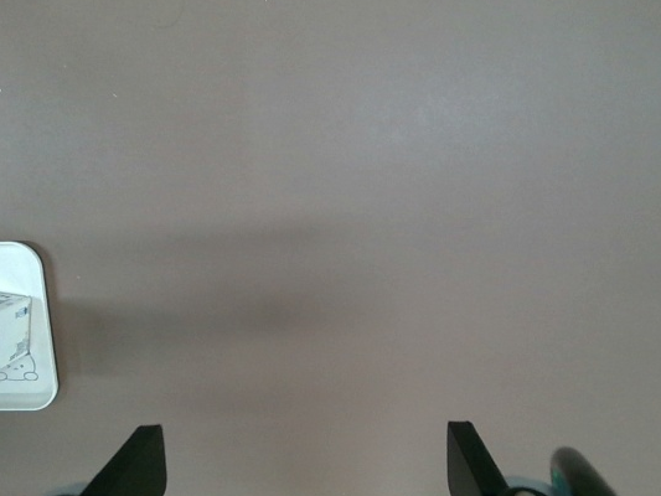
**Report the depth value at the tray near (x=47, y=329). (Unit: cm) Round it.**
about 60 centimetres

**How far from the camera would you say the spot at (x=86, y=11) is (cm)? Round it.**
about 54 centimetres

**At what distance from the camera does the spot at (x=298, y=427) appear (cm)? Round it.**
about 62 centimetres

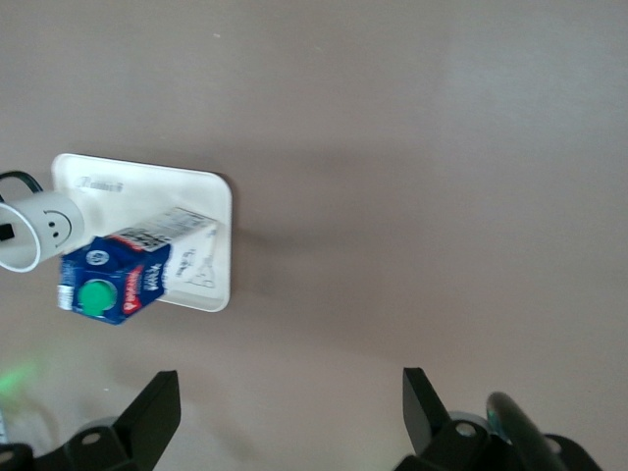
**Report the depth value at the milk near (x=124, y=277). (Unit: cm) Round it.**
about 40 centimetres

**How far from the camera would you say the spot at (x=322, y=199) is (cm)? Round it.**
about 51 centimetres

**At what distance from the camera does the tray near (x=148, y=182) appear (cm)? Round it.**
about 57 centimetres

